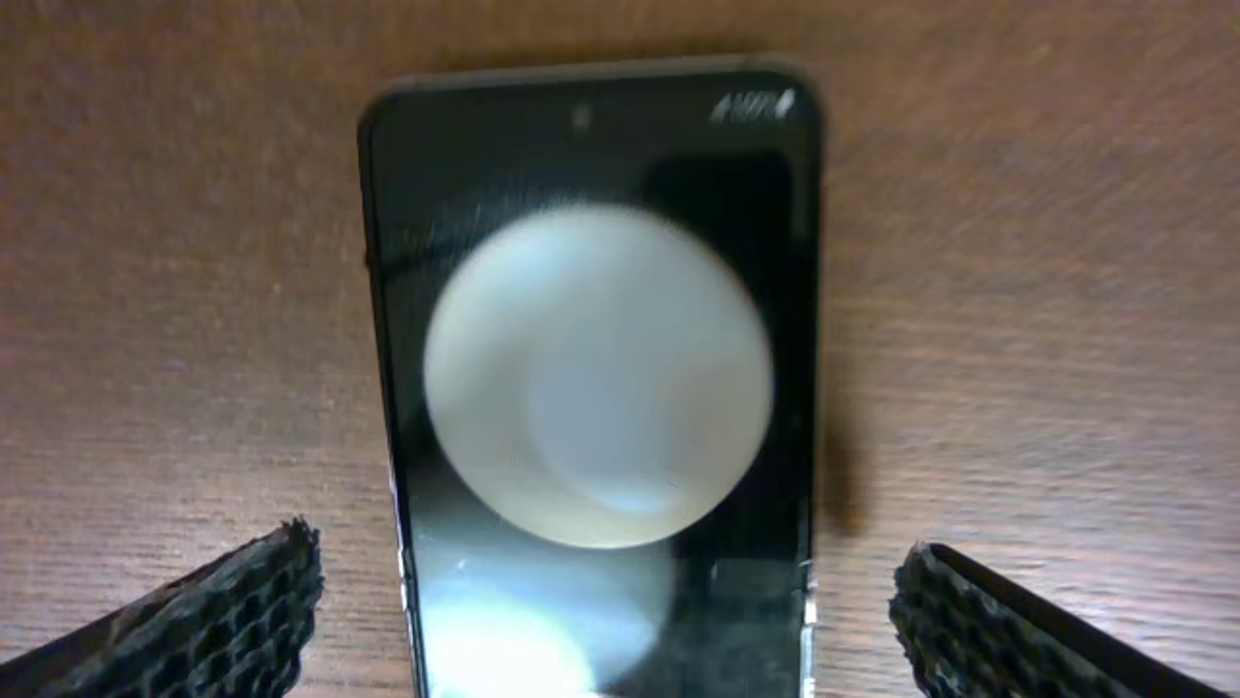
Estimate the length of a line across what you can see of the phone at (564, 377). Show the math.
True size ≈ 7.2 cm
Edge pixels: (382, 377), (814, 377)
Size in the image = 814 - 382 = 432 px
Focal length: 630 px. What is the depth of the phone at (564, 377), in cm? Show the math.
Depth = focal length · true size / size in the image = 630 · 7.2 / 432 = 10.5 cm
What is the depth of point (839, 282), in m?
0.102
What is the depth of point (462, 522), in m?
0.109
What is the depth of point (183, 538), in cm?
12.3
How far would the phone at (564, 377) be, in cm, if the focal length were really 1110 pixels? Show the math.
Depth = focal length · true size / size in the image = 1110 · 7.2 / 432 = 18.5 cm
